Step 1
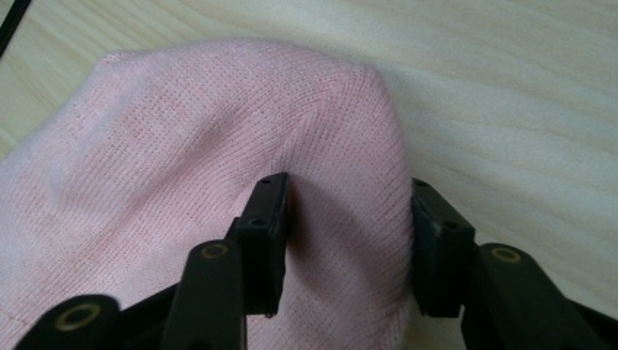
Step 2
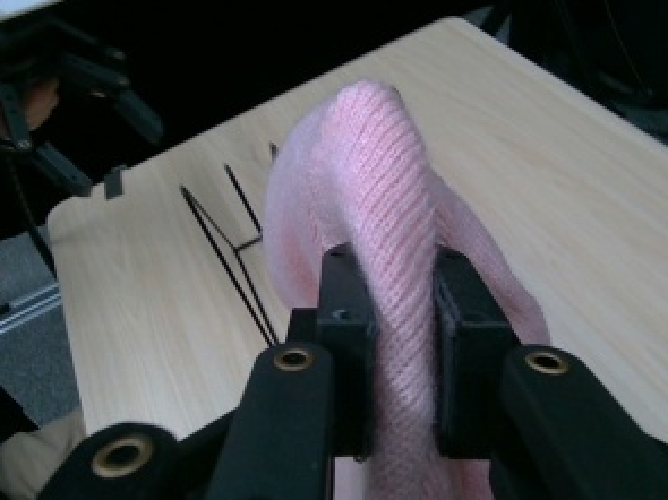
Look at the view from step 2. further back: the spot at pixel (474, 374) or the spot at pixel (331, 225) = spot at pixel (331, 225)
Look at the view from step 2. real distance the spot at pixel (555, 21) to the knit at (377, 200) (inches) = 62.0
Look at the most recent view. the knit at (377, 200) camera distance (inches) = 3.5
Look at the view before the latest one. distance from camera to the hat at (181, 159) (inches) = 4.6
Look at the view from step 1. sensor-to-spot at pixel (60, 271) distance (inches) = 5.6
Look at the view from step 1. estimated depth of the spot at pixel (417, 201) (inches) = 3.3
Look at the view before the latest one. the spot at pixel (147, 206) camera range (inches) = 5.1
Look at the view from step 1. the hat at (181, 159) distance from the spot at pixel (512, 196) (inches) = 4.8
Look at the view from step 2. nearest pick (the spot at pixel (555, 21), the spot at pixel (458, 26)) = spot at pixel (458, 26)
